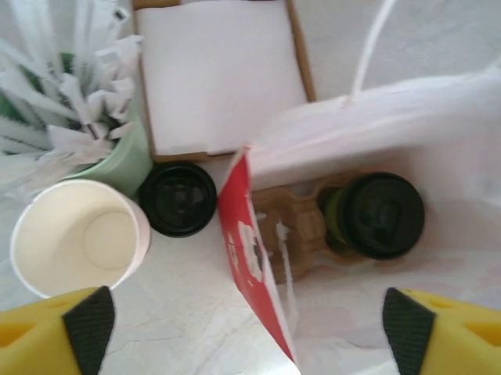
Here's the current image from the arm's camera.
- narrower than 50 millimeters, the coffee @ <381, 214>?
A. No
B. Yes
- A. No
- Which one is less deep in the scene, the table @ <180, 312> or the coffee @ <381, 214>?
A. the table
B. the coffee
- B. the coffee
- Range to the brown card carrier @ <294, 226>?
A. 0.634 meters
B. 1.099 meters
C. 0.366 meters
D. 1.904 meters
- C. 0.366 meters
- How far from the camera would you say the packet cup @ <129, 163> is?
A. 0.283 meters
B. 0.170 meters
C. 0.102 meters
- A. 0.283 meters
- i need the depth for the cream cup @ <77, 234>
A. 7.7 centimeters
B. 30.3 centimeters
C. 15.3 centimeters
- B. 30.3 centimeters
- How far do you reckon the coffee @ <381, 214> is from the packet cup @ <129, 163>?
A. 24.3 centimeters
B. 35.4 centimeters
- A. 24.3 centimeters
